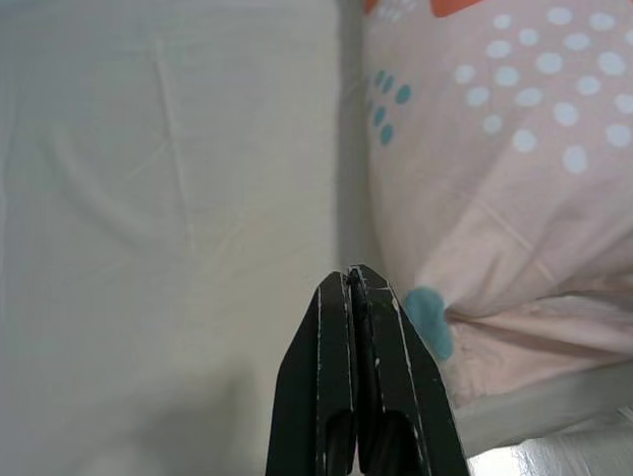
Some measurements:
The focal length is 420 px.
measured depth of the spot at column 200, row 91 ... 0.496 metres.
the spot at column 167, row 400 or the spot at column 499, row 156 in front ... The spot at column 499, row 156.
est. distance the spot at column 167, row 400 to the spot at column 462, row 264 ... 0.283 metres.
distance from camera to the spot at column 177, row 276 ... 0.406 metres.
